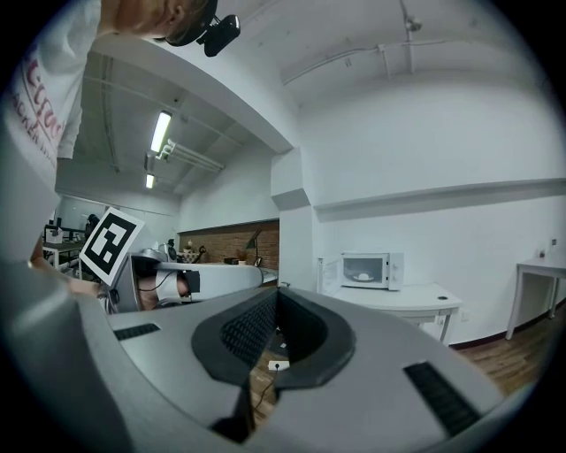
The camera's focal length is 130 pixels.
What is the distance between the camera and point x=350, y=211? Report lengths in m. Approximately 1.272 metres.
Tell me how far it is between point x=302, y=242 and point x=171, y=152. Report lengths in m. Around 3.137 metres.
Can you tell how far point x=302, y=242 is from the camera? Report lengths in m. 1.348 metres or so.
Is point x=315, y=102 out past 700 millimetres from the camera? Yes
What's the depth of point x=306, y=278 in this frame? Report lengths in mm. Point x=306, y=278 sits about 1245 millimetres away.
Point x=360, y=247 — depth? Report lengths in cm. I'd estimate 116.1 centimetres.
